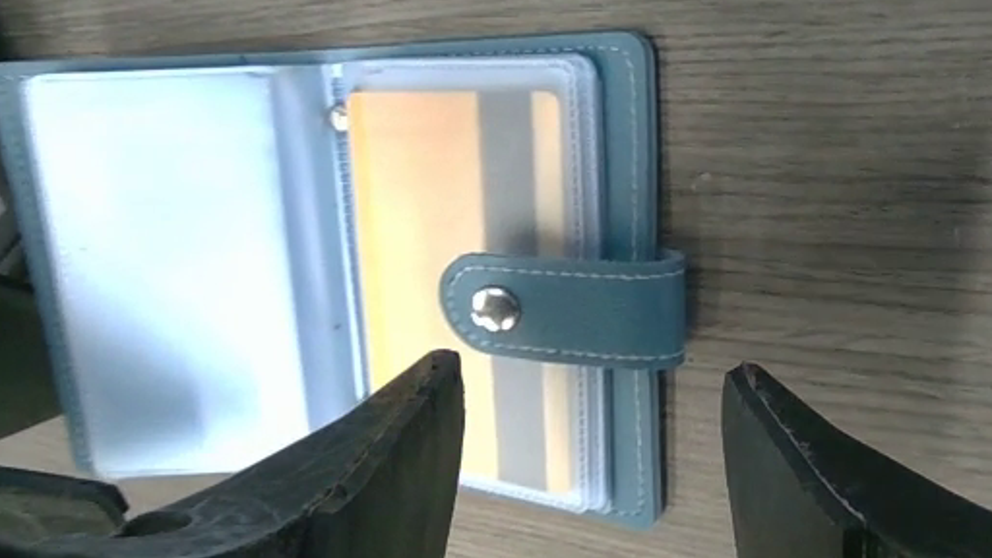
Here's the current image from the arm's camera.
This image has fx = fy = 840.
Q: To find the round metal snap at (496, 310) in the image after spotting the blue wallet, should I look left or right?
A: right
Q: If the camera image were mistakenly flipped horizontally, would the blue wallet appear to the right or left of the gripper?
A: right
Q: If the picture were flipped upside down, would the round metal snap be below the blue wallet?
A: no
